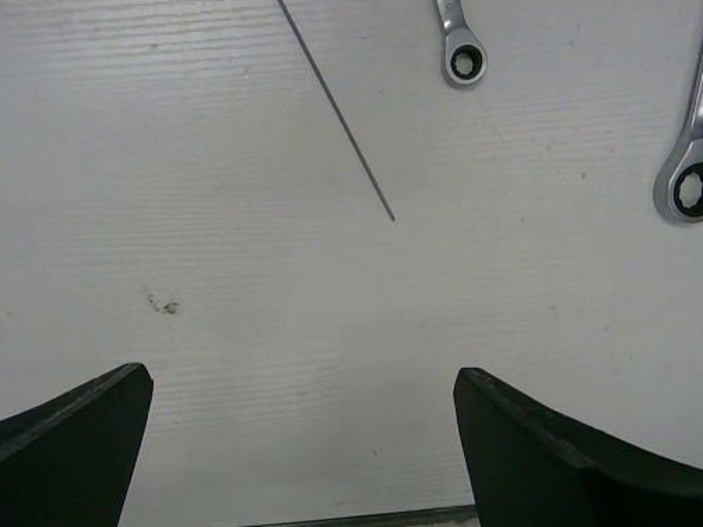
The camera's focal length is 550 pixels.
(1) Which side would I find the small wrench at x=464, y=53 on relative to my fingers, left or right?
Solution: right
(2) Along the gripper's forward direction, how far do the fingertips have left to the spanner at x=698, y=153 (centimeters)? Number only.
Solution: 16.7
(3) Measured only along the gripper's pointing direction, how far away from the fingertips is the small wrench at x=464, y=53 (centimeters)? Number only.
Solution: 19.4
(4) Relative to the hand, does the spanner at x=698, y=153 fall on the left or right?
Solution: right
